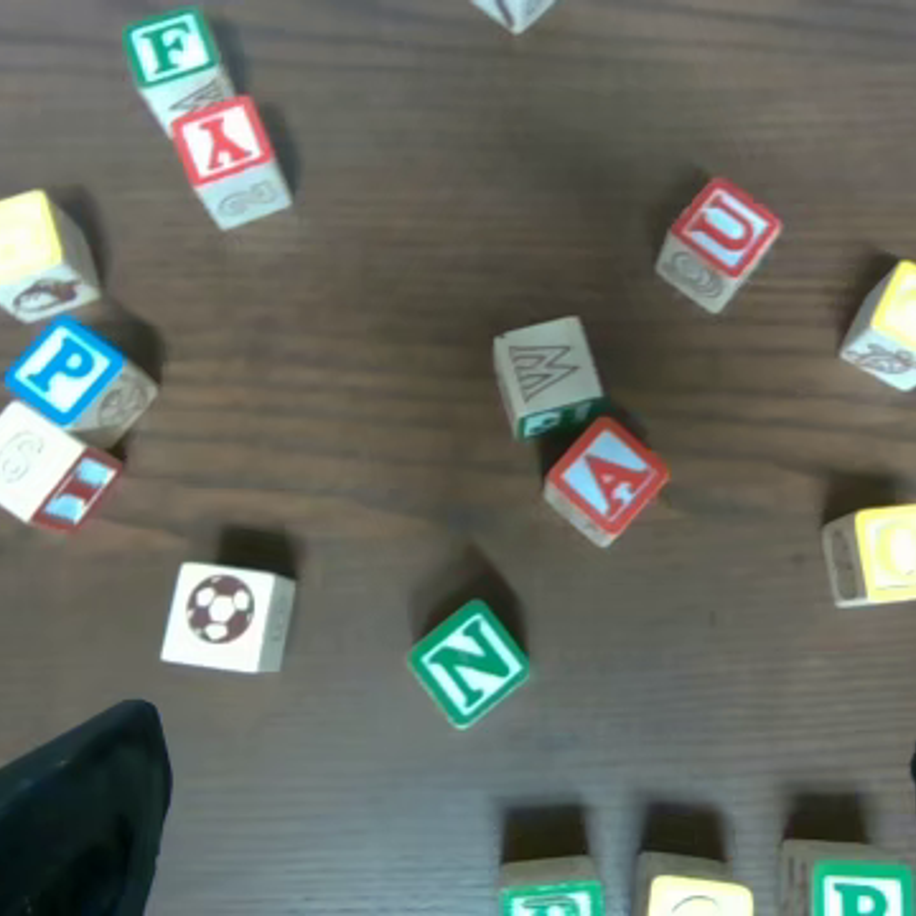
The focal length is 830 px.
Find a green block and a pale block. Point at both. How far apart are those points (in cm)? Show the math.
Green block: pixel (469, 662), depth: about 25.4 cm
Pale block: pixel (232, 601), depth: about 25.5 cm
Difference across the image: about 7.5 cm
Depth difference = 25.5 - 25.4 = 0.1 cm
Straight-line distance = sqrt(difference across the image^2 + depth difference^2) = sqrt(7.5^2 + 0.1^2) = 7.5 cm
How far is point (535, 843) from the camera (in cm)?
27.0
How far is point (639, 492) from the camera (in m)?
0.267
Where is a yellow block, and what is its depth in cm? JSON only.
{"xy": [6, 230], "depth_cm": 28.1}
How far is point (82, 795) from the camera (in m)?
0.082
